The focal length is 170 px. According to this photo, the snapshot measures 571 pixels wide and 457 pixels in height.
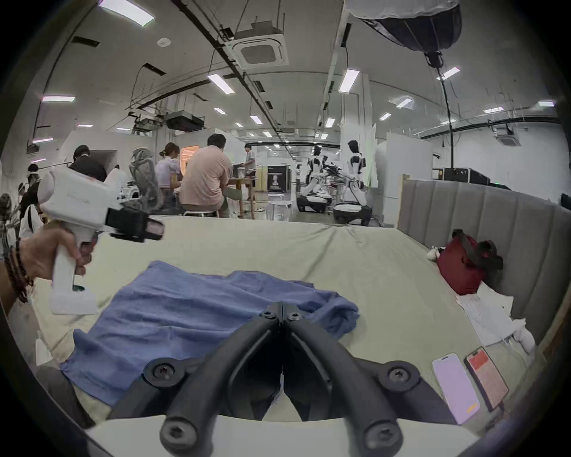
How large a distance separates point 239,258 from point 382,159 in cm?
338.0

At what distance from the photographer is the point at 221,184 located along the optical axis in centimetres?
163.6

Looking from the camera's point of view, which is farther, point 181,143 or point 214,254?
point 181,143

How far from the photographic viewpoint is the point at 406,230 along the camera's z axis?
2.861ft

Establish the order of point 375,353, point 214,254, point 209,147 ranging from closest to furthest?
point 375,353 → point 214,254 → point 209,147

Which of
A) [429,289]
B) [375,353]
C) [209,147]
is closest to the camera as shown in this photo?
[375,353]

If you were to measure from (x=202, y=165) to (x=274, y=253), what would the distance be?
1.21 m

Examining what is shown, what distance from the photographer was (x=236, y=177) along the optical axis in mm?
2053

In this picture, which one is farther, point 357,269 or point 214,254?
point 214,254

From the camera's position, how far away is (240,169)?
189.5cm

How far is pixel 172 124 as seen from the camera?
16.107ft

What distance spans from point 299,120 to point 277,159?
86.79 inches

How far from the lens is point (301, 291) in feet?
1.23

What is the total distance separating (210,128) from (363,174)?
6288mm

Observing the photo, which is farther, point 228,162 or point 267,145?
point 267,145

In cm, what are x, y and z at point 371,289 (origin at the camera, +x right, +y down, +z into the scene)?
(23.3, 16.6, 40.6)

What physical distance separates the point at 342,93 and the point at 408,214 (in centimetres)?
615.5

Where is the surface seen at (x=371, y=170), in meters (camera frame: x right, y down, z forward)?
(1.828, -1.231, 3.161)

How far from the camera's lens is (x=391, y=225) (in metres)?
2.77

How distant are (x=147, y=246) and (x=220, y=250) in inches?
14.42

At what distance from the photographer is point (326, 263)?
21.69 inches

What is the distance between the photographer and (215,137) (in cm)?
151.6

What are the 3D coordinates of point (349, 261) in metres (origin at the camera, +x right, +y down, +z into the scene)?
(0.226, 0.118, 0.567)
